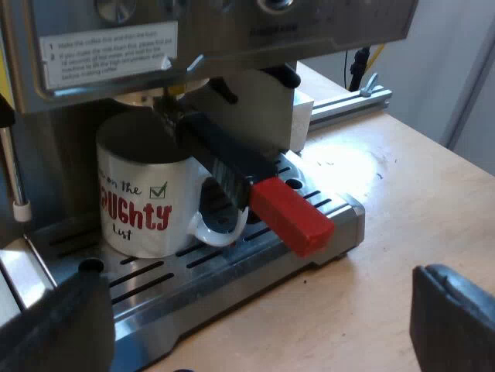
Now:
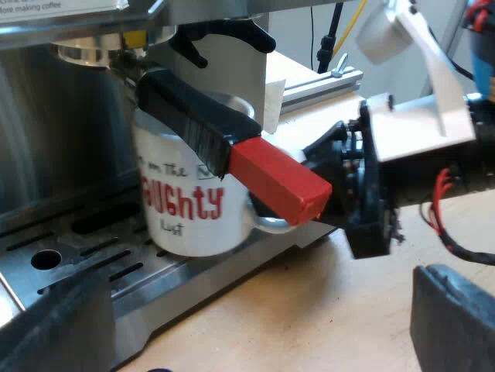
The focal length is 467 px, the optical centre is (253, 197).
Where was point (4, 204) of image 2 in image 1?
[57, 216]
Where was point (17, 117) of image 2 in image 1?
[72, 142]
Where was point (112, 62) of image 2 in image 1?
[156, 103]
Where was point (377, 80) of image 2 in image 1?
[412, 92]
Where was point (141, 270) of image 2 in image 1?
[173, 280]
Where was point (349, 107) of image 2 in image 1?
[375, 126]
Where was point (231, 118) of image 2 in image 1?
[253, 160]
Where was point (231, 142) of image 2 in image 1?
[251, 182]
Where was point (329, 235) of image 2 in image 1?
[347, 253]
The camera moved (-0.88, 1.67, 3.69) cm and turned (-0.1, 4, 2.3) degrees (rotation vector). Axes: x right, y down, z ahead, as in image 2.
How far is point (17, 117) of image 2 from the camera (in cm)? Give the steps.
Same point in image 1: (72, 142)
Lens distortion: small
With the camera's turn undone = (72, 142) rotated by (0.1, -4, -2.3) degrees = (31, 148)
Disparity in y = 148 - 117 = 31 px
Pixels from centre = 148 - 197 = -49 px
Depth = (focal length · move down - pixels from centre · move ahead) / disparity = (467 · 1.67 - (-49) · 3.69) / 31 = (779.89 - (-180.81)) / 31 = 960.7 / 31 = 31.0 cm
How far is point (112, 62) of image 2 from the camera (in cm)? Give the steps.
Same point in image 1: (156, 103)
Lens distortion: small
With the camera's turn undone = (156, 103) rotated by (0.1, -4, -2.3) degrees = (118, 105)
Disparity in y = 105 - 62 = 43 px
Pixels from centre = 105 - 197 = -92 px
Depth = (focal length · move down - pixels from centre · move ahead) / disparity = (467 · 1.67 - (-92) · 3.69) / 43 = (779.89 - (-339.48)) / 43 = 1119.37 / 43 = 26.0 cm
